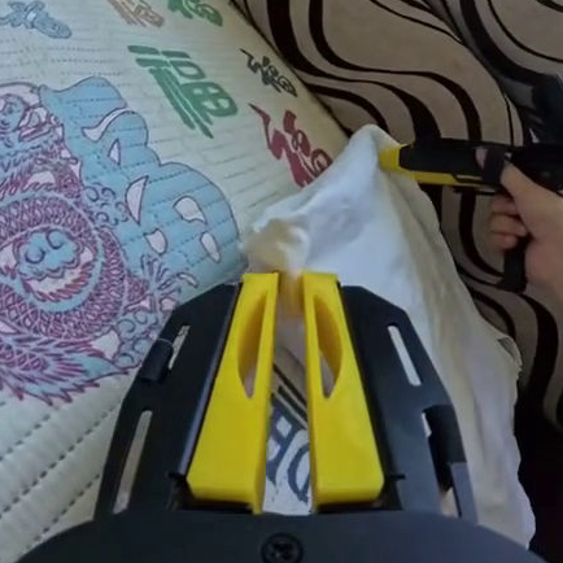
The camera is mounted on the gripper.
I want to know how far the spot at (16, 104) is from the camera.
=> 16.2 cm
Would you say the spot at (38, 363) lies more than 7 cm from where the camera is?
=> Yes
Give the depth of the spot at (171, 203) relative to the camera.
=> 21.6 cm
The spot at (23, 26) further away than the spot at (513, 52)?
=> No
